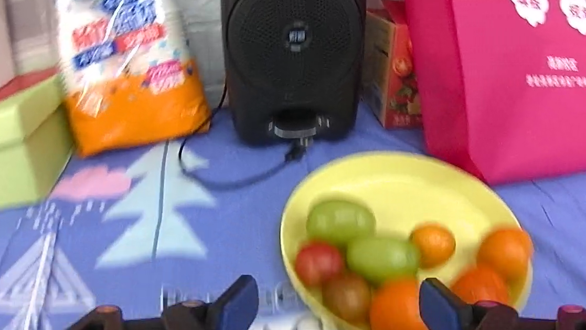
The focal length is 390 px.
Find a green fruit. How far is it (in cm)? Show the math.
Location: (339, 219)
Endpoints: (308, 213), (372, 234)
Size in the image = √((372 - 308)² + (234 - 213)²) = 67 px
True size ≈ 4.5 cm
Depth = focal length · true size / size in the image = 390 · 4.5 / 67 = 26.2 cm
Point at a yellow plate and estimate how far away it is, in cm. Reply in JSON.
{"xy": [433, 179], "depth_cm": 34.0}
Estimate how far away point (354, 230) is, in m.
0.26
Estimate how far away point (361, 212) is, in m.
0.27
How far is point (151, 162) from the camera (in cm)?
34.6
